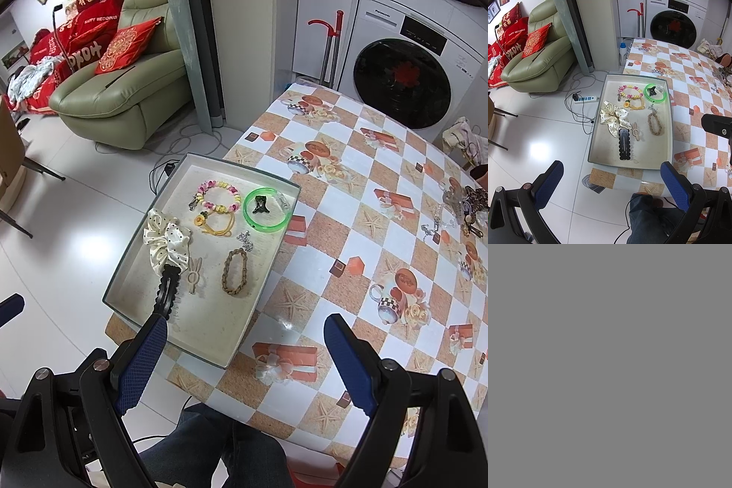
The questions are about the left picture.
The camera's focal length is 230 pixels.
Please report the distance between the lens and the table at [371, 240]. 350 mm
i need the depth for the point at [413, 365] 268 mm
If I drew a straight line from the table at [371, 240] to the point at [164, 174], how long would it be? 1039 mm
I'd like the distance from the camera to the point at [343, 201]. 379 mm
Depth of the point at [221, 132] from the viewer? 1195 mm
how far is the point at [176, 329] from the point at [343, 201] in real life 345 mm
